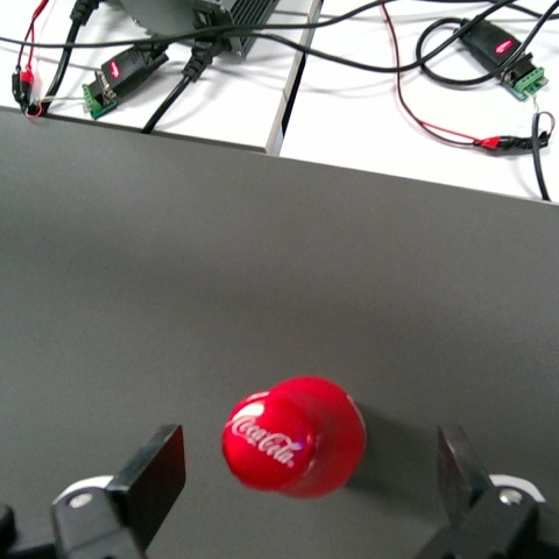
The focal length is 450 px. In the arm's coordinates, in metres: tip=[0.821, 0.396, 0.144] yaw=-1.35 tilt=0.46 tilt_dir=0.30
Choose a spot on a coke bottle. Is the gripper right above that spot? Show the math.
Coke bottle: pixel (295, 437)
Spot straight below the gripper: (305, 434)
Error right in the image ≈ 0.000 m
Error up in the image ≈ -0.001 m
Image right, in the arm's axes = (cos(yaw), sin(yaw)) = (cos(-1.35), sin(-1.35)) = (0.219, -0.976)
Image up, in the arm's axes = (-sin(yaw), cos(yaw)) = (0.976, 0.219)
Move = error right * image right + error up * image up = 0.000 * (0.219, -0.976) + (-0.001) * (0.976, 0.219) = (-0.001, 0.000) m
New position = tip + move = (0.821, 0.396) + (-0.001, 0.000) = (0.820, 0.396) m
Distance to move = sqrt((-0.001)^2 + 0.000^2) = 0.001 m
Lined up (within 0.02 m)? 0.001 < 0.02, so yes
